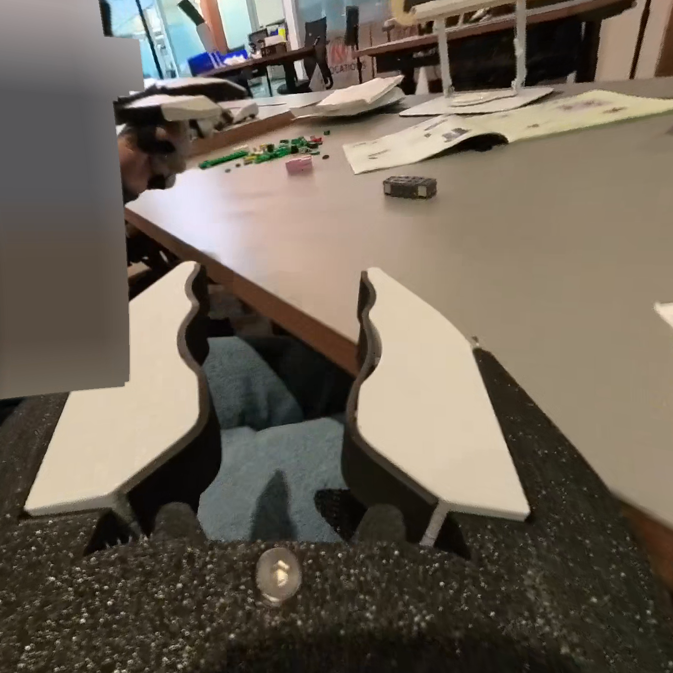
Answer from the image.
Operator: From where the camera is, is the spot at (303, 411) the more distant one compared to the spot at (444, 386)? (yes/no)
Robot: Yes
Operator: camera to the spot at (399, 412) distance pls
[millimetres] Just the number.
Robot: 80
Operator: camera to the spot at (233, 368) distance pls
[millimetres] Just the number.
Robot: 387
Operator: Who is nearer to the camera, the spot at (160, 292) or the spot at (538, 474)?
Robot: spot at (538, 474)
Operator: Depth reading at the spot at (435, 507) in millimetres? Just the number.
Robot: 67
